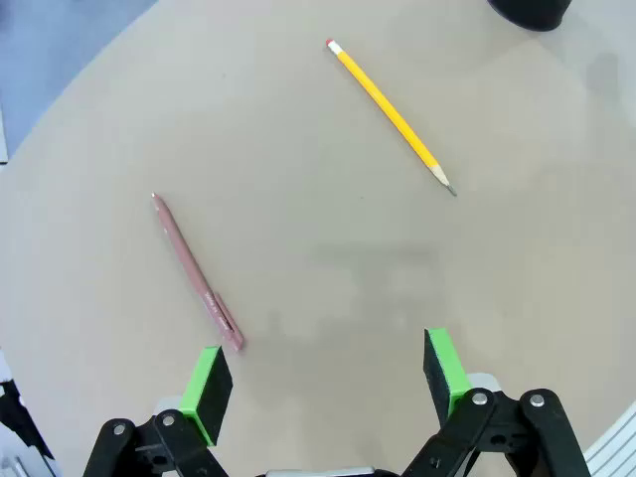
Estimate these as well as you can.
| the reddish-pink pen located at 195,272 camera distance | 26.6 centimetres |
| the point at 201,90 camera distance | 28.4 centimetres |
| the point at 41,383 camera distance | 28.9 centimetres |
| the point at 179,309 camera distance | 26.8 centimetres |
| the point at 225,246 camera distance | 26.6 centimetres |
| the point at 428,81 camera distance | 25.3 centimetres |
